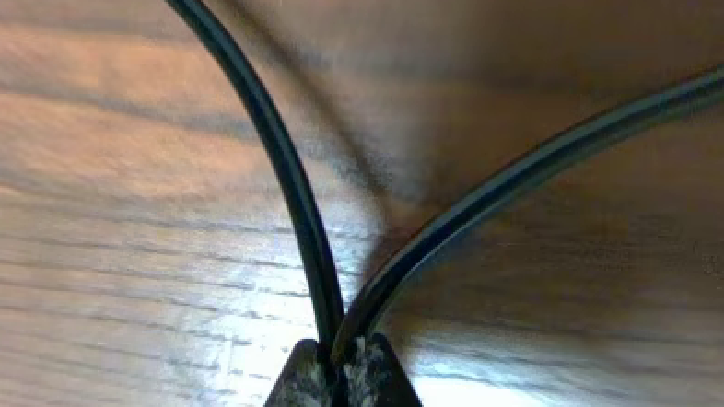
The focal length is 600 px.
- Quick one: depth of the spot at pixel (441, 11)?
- Around 9.7 cm.
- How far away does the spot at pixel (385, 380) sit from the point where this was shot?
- It's about 8.1 cm away.
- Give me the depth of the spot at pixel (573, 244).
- Maybe 9.9 cm.
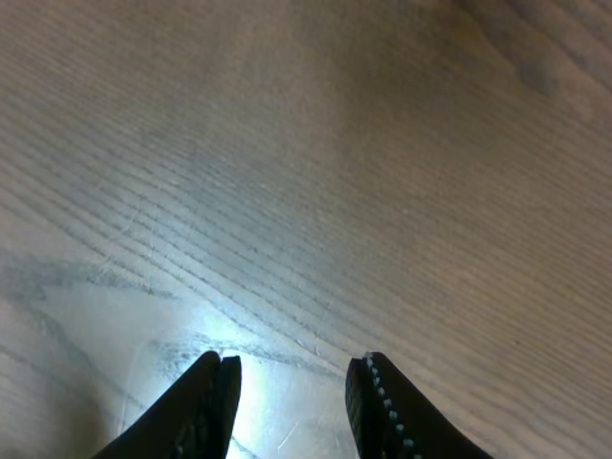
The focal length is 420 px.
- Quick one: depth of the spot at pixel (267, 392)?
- Around 23.4 cm.
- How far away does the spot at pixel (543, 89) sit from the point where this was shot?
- It's about 20.7 cm away.
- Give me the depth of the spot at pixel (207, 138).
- Maybe 20.6 cm.
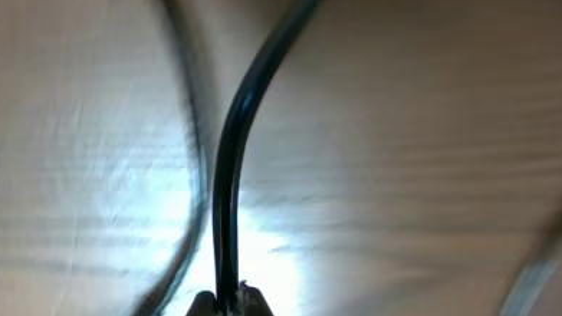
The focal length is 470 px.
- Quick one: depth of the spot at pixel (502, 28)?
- Around 14.5 cm.
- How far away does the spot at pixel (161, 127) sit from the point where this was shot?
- It's about 15.2 cm away.
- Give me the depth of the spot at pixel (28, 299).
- Maybe 17.7 cm.
